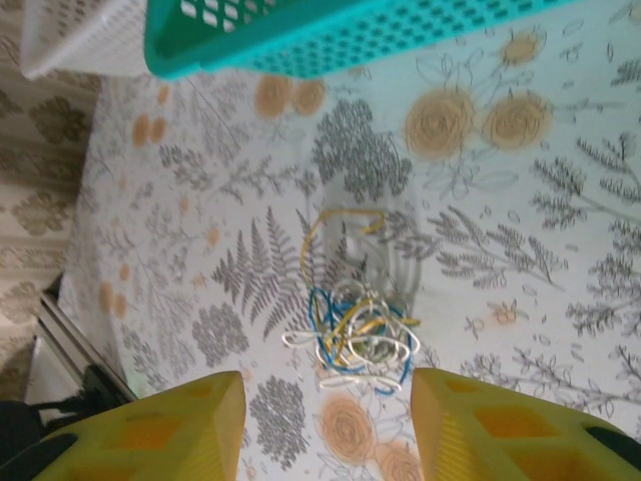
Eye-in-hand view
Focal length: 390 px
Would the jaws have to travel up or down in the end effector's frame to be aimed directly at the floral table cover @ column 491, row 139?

It's up.

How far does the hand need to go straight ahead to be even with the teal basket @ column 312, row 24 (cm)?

Around 9.8 centimetres to go.

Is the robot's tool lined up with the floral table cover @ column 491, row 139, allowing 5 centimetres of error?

no

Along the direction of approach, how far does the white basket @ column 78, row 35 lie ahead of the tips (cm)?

About 26.8 centimetres.

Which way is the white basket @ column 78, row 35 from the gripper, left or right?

The answer is left.

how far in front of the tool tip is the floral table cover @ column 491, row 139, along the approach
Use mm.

Looks like 137 millimetres.

